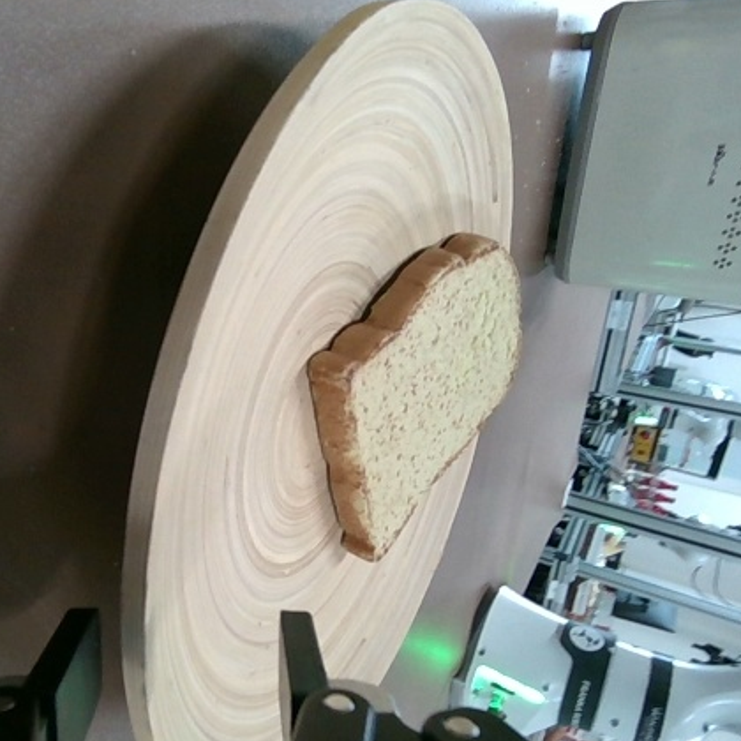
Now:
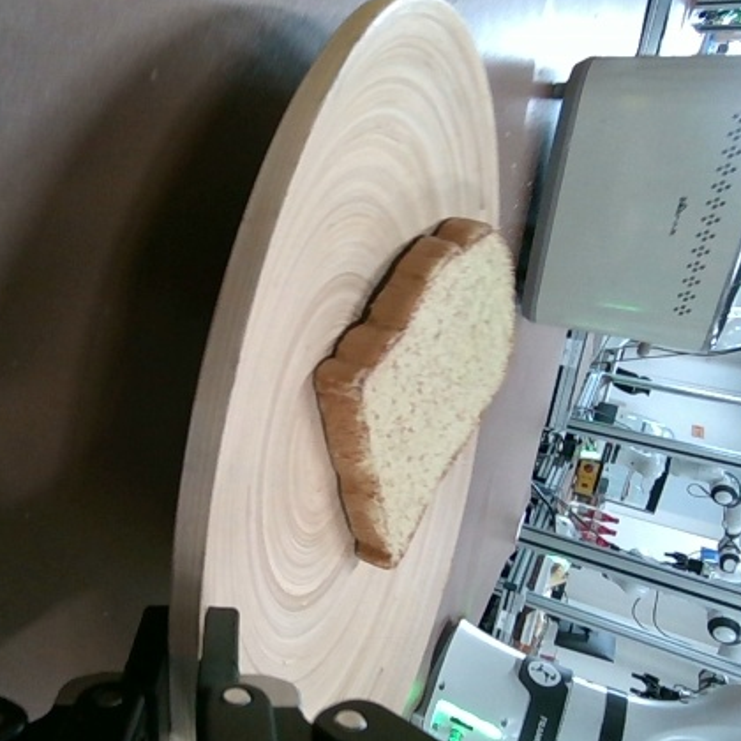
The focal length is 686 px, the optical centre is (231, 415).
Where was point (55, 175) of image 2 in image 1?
[41, 152]
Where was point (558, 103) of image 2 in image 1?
[586, 54]
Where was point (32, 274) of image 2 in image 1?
[24, 245]
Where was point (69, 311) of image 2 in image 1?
[62, 279]
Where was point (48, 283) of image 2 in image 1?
[40, 253]
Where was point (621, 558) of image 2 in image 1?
[680, 525]
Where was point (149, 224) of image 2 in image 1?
[137, 195]
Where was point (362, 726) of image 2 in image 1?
on the gripper
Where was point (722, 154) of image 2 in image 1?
out of view
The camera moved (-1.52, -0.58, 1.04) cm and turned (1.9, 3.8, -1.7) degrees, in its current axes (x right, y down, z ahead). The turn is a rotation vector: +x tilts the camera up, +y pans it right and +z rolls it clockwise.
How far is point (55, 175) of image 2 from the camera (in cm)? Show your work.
In image 1: (41, 152)
Lens distortion: small
Without the rotation = (41, 152) rotated by (-1.9, -3.8, 1.7) degrees = (1, 167)
Disparity in x = 1 - 55 = -54 px
Pixels from centre = 1 - 231 = -230 px
Depth = (focal length * move right - pixels from centre * move ahead) / disparity = (686 * (-1.52) - (-230) * 1.04) / (-54) = (-1042.72 - (-239.2)) / (-54) = -803.52 / (-54) = 14.9 cm
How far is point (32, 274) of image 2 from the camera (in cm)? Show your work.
In image 1: (24, 245)
Lens distortion: small
Without the rotation = (24, 245) rotated by (-1.9, -3.8, 1.7) degrees = (-20, 259)
Disparity in x = -20 - 32 = -52 px
Pixels from centre = -20 - 231 = -251 px
Depth = (focal length * move right - pixels from centre * move ahead) / disparity = (686 * (-1.52) - (-251) * 1.04) / (-52) = (-1042.72 - (-261.04)) / (-52) = -781.68 / (-52) = 15.0 cm
